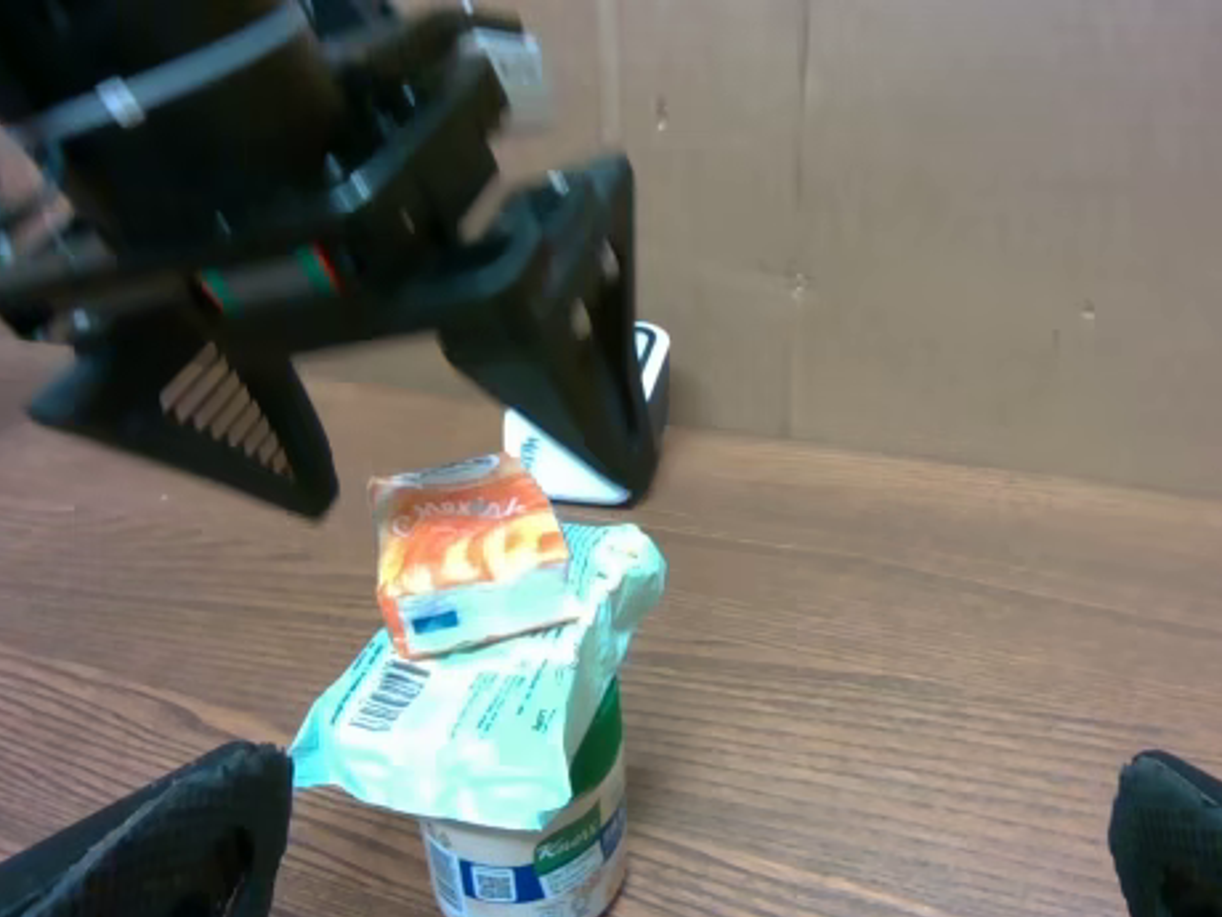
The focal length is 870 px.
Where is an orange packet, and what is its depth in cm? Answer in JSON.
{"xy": [474, 567], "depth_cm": 24.1}
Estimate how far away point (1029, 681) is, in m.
0.399
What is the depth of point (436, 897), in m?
0.280
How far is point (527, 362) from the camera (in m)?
0.158
